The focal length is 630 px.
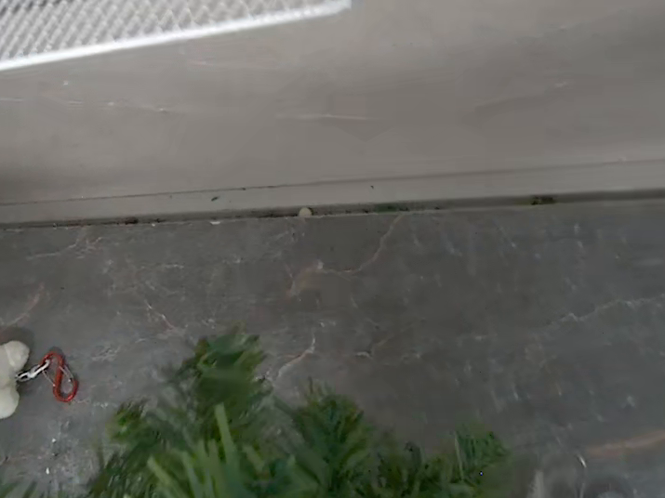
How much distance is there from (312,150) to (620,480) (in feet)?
0.990

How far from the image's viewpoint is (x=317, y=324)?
0.483 meters

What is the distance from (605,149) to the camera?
0.460 meters

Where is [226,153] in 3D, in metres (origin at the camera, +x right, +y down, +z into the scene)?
(-0.091, -0.071, 0.513)

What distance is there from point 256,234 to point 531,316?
0.226m

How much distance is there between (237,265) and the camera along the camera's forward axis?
0.521 metres

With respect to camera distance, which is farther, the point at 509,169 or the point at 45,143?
the point at 45,143

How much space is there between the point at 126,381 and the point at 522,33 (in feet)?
1.236

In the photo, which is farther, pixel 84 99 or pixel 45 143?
pixel 45 143

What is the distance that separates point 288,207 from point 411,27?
0.200 meters

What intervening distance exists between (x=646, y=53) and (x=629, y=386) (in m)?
0.189

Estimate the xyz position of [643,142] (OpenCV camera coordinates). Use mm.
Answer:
(206, -65, 450)

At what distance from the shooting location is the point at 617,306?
43.8 centimetres

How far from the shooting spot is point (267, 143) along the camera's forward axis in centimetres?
49.4

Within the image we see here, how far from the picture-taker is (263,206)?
1.785 feet

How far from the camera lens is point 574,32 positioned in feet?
1.215

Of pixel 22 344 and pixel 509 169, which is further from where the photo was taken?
pixel 22 344

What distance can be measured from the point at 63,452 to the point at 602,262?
43.8cm

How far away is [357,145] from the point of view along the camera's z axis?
0.486 m

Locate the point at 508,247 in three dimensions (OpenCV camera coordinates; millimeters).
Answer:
(124, 1, 471)

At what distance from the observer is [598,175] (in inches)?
18.63
